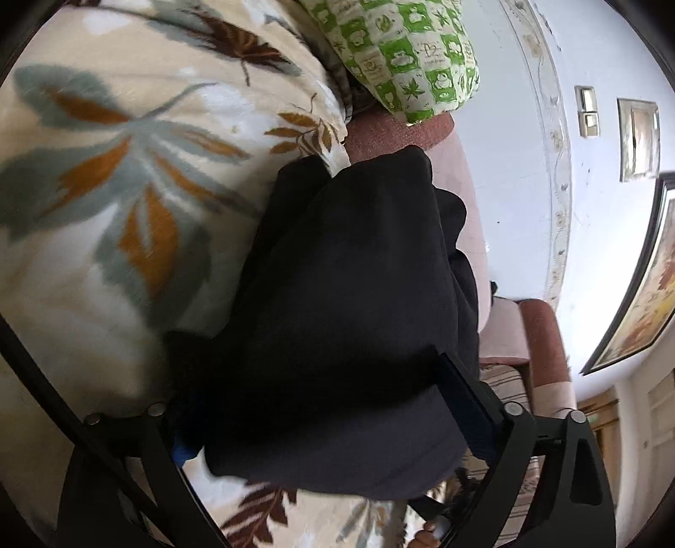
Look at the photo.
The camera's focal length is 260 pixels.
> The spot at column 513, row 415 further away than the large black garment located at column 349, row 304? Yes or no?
no
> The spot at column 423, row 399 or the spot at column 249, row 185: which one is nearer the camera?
the spot at column 423, row 399
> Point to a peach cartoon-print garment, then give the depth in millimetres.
I'd need a view that shows the peach cartoon-print garment, and this one doesn't.
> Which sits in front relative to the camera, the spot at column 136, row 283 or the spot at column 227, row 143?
the spot at column 136, row 283
